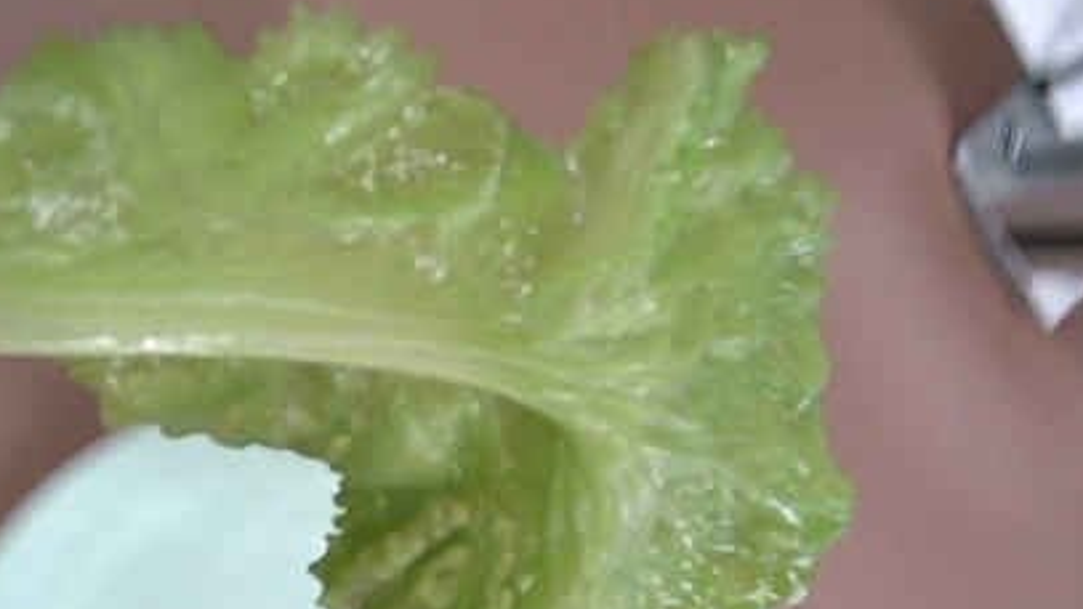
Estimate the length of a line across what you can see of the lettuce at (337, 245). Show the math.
Actual size ≈ 13.8 cm
Endpoints: (42, 46), (813, 568)
Size in the image = √((813 − 42)² + (568 − 46)²) = 931 px
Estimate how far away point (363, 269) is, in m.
0.130
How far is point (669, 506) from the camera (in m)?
0.152
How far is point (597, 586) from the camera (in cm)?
14.9
